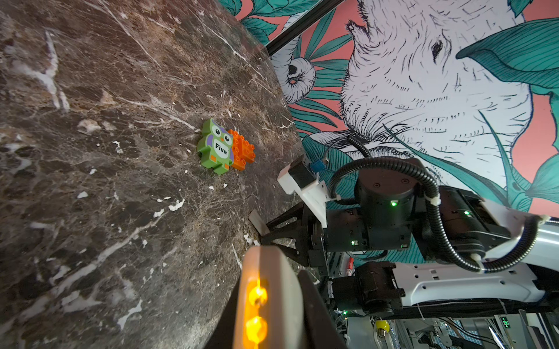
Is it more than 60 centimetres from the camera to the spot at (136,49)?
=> Nope.
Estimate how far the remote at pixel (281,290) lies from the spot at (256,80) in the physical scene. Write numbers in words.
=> Fifty-six centimetres.
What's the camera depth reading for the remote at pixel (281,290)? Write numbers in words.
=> Six centimetres.
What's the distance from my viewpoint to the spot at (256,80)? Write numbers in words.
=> Fifty-five centimetres.
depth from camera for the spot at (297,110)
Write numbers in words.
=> Seventy-nine centimetres.
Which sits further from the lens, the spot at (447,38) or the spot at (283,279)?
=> The spot at (447,38).
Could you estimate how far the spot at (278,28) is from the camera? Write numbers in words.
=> Seventy-four centimetres.
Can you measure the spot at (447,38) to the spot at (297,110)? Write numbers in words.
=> Forty-nine centimetres.
